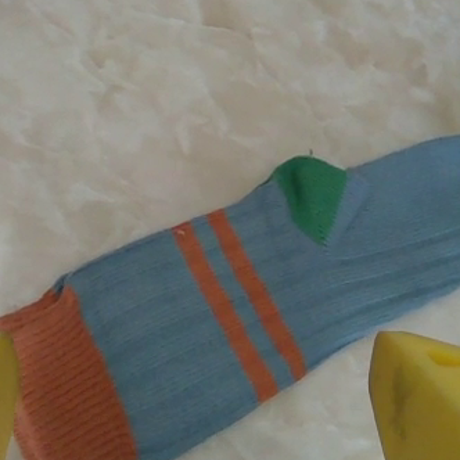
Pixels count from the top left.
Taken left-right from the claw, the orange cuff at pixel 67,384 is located 5.1 cm to the left.
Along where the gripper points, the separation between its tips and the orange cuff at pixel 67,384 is 9.1 cm.
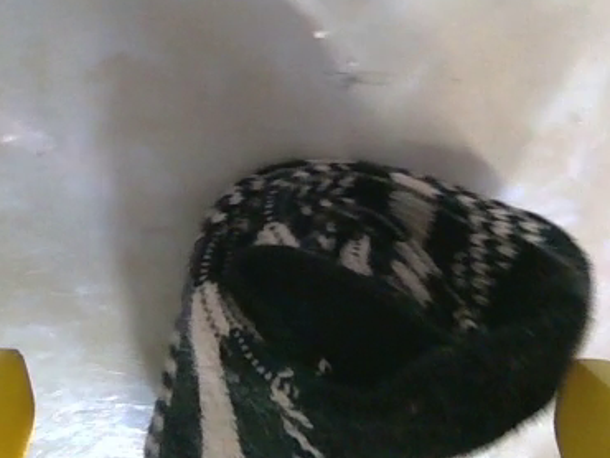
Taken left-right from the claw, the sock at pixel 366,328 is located 1.0 cm to the right.
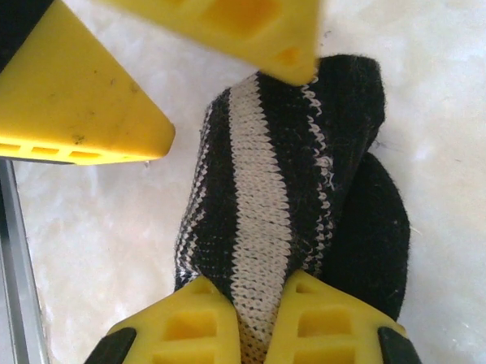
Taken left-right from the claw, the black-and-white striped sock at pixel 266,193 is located 0.5 cm to the right.
